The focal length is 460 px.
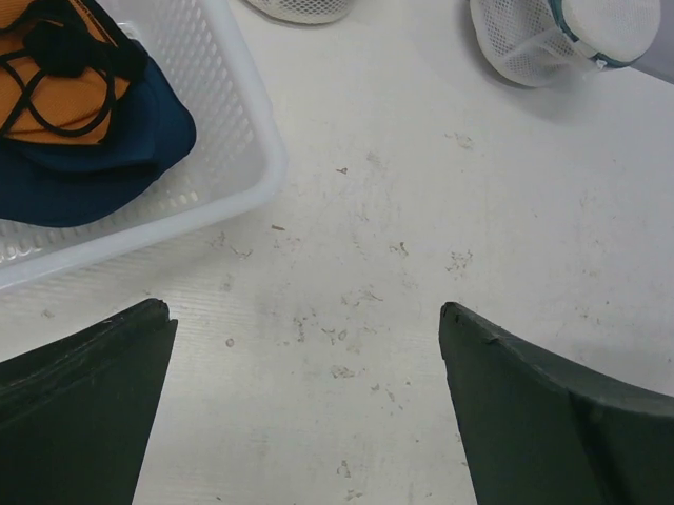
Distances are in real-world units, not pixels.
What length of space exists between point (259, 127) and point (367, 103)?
203 millimetres

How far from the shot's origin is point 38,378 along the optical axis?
80mm

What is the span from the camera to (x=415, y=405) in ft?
1.359

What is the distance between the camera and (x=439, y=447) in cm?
41.3

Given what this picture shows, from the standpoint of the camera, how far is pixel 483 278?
48.0 centimetres

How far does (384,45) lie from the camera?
1.686ft

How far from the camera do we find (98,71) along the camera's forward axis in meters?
0.322

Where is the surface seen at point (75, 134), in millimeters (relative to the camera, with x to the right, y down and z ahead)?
(-182, -82, 308)

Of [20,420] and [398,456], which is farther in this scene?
[398,456]

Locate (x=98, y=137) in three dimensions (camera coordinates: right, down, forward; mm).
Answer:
(-170, -82, 318)

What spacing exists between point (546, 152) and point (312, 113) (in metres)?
0.300

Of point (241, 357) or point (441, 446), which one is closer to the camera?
point (241, 357)

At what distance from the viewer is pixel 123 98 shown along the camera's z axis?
33.1cm

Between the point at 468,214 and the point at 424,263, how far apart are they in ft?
0.272

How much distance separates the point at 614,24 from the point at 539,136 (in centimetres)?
13.6

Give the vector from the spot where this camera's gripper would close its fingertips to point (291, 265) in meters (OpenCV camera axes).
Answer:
(-0.030, -0.007, 0.258)

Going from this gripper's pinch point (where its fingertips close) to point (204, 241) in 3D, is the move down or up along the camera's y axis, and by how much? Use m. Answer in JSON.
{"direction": "up", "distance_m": 0.028}

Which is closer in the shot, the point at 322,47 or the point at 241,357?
the point at 241,357

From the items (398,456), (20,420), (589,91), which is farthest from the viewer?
(589,91)

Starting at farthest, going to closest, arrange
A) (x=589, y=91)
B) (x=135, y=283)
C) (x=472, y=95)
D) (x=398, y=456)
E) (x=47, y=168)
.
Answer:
(x=589, y=91) > (x=472, y=95) > (x=398, y=456) > (x=135, y=283) > (x=47, y=168)

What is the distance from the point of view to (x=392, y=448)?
0.396 metres

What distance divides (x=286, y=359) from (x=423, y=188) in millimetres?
228

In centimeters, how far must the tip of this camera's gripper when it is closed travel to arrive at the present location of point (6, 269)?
18.6

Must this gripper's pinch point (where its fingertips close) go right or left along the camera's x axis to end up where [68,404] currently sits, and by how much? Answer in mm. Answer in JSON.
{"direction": "left", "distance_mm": 42}

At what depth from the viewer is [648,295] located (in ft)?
1.848

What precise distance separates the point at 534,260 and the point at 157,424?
413 mm

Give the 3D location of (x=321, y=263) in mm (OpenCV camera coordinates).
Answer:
(-14, 10, 417)
